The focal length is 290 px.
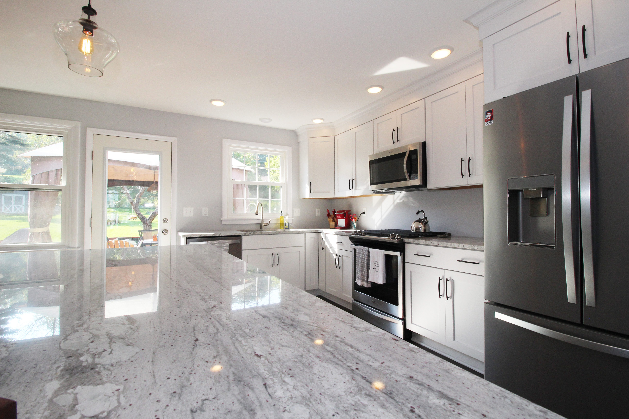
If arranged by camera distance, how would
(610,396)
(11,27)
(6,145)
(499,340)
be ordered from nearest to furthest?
1. (610,396)
2. (499,340)
3. (11,27)
4. (6,145)

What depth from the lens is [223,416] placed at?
30 centimetres

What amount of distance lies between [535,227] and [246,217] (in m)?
3.13

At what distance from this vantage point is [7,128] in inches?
110

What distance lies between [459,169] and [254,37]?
1.82 meters

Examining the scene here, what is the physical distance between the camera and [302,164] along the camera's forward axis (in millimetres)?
4109

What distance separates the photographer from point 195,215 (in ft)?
11.7

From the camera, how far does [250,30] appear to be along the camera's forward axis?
1934 millimetres

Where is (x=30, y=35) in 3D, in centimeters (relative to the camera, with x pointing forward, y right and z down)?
(195, -189, -115)

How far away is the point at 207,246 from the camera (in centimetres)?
174

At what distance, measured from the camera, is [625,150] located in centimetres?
115

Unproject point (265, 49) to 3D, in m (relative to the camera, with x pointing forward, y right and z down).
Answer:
(2.15, -0.36, -1.17)

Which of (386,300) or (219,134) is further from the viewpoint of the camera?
(219,134)

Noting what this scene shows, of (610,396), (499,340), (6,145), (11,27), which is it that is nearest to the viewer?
(610,396)

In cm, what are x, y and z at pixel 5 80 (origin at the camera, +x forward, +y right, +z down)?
(259, -272, -114)

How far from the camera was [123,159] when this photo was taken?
323cm

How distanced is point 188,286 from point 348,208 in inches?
138

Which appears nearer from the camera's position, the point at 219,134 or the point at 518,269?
the point at 518,269

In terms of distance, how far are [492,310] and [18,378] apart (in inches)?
73.6

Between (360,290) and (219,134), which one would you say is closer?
(360,290)

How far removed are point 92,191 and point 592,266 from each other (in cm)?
394

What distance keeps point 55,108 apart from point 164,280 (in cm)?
320

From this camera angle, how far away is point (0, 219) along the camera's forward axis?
9.15 feet
